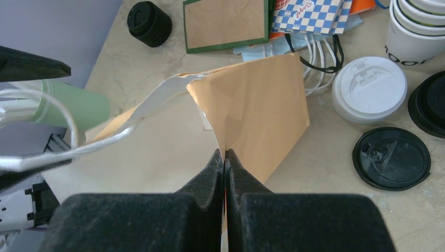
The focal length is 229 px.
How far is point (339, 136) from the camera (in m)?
0.359
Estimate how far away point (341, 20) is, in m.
0.352
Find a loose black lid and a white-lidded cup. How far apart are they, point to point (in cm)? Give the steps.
Loose black lid: pixel (391, 157), depth ~ 30.9 cm
White-lidded cup: pixel (369, 89), depth ~ 30.8 cm
Offset across the image ~ 9.8 cm
Depth offset = 30.9 - 30.8 = 0.1 cm
Total distance = sqrt(offset across the image**2 + depth offset**2) = sqrt(9.8**2 + 0.1**2) = 9.8 cm
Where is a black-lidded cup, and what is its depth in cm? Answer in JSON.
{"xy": [149, 23], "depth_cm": 50.3}
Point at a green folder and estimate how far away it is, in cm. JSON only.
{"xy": [225, 23], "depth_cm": 43.2}
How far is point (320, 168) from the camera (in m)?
0.364
